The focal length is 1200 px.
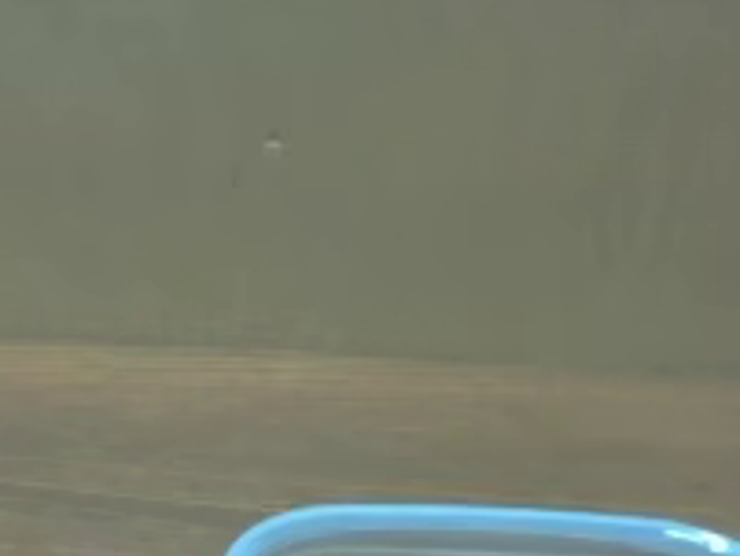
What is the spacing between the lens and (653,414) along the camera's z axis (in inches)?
23.71

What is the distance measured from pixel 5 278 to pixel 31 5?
139 mm

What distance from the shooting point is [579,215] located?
62.4 cm

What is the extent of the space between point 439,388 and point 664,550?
25.7cm

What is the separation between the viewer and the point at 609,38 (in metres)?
0.596

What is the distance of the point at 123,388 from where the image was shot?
1.876 feet

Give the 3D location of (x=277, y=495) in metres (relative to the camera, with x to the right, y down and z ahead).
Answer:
(-0.038, 0.090, 0.493)

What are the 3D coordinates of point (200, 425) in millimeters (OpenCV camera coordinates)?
(-78, 67, 543)

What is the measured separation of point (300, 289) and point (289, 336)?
0.027m

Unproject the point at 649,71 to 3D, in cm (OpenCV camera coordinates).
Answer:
(12.4, -9.4, 60.4)

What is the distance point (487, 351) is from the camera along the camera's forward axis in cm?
64.4

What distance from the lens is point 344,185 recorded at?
1.993 feet

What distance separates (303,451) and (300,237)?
0.419 feet

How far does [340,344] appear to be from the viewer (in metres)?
0.635

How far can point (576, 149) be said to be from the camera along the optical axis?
2.010 feet

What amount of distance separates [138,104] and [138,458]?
179 millimetres

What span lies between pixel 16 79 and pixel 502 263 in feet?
0.847

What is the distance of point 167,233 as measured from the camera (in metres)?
0.606
